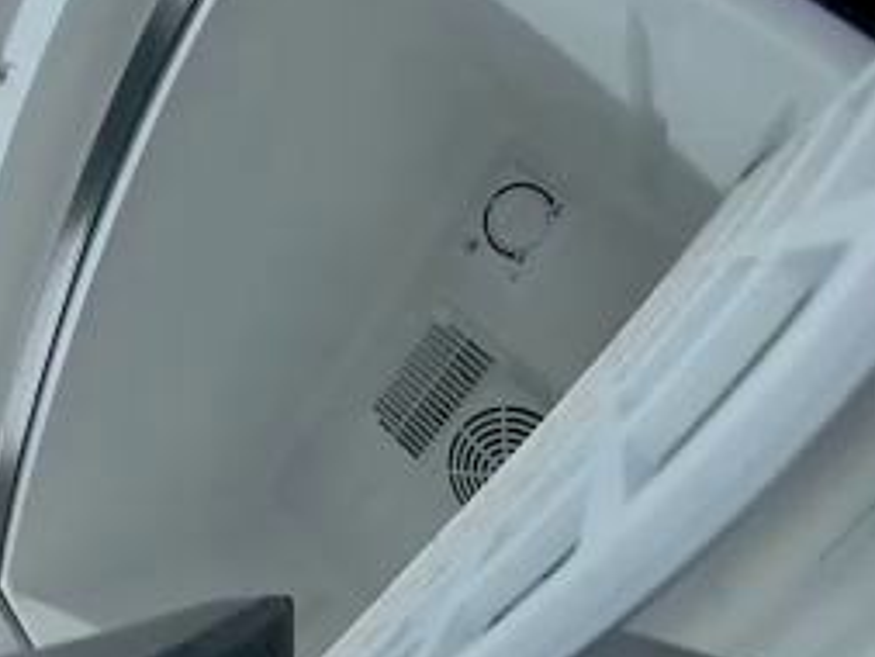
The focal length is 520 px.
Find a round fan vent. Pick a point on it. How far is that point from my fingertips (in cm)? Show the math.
Where the fingertips would meet: pixel (346, 595), depth ~ 10.7 cm
Round fan vent: pixel (489, 437), depth ~ 30.5 cm
Forward = object depth - fingertip depth = 30.5 - 10.7 = 19.8 cm
Right of the fingertips ~ 7.4 cm
Down from the fingertips ~ -0.1 cm
Distance = sqrt(forward**2 + right**2 + down**2) = sqrt(19.8**2 + 7.4**2 + (-0.1)**2) = 21.1 cm
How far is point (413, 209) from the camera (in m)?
0.286
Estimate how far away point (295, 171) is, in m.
0.199
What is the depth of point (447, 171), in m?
0.284
